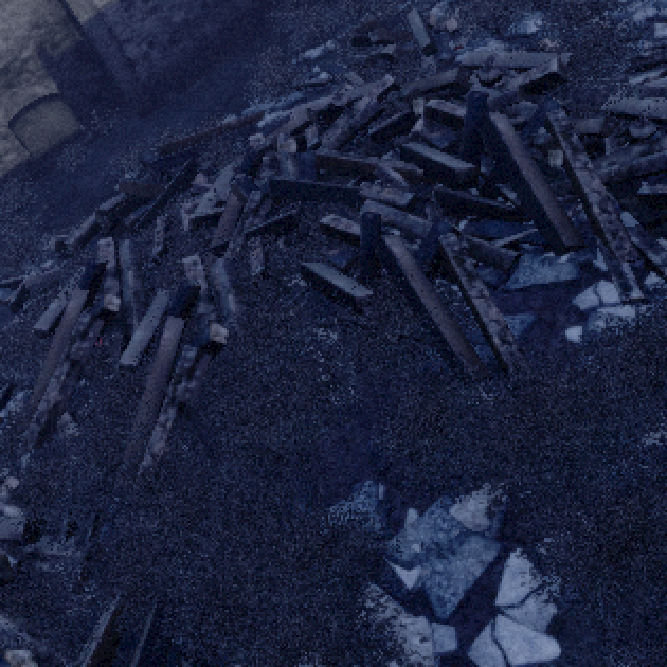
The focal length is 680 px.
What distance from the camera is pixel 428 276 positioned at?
6347 millimetres

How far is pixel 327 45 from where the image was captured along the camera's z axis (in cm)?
1264

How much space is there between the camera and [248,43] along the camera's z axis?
598 inches

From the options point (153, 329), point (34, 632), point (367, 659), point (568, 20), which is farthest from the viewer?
point (568, 20)

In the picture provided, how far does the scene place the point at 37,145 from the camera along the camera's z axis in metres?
14.9

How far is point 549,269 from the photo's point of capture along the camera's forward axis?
6.06 m

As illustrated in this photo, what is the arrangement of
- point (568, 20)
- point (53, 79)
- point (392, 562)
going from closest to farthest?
point (392, 562)
point (568, 20)
point (53, 79)

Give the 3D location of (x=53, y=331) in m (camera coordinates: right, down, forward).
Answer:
(-3.66, -0.04, 8.52)

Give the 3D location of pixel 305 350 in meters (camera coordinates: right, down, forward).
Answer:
(-0.27, 0.14, 6.11)

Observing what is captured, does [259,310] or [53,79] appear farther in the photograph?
[53,79]

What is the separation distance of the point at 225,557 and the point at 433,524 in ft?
4.94

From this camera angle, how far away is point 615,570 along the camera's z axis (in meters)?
4.10

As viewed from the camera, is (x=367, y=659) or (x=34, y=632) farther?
(x=34, y=632)

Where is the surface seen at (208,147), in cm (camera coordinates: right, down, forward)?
(-199, -293, 1036)

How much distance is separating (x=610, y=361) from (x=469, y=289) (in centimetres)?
129

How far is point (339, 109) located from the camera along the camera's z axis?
9.04 m

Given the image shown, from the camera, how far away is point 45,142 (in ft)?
49.2

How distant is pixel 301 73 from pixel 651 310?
820 cm

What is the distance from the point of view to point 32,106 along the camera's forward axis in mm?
14535

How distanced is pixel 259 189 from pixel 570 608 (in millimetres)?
5966

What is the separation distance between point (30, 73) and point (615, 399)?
13.8m

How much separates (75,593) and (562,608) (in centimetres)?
378

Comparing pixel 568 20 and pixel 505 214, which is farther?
pixel 568 20
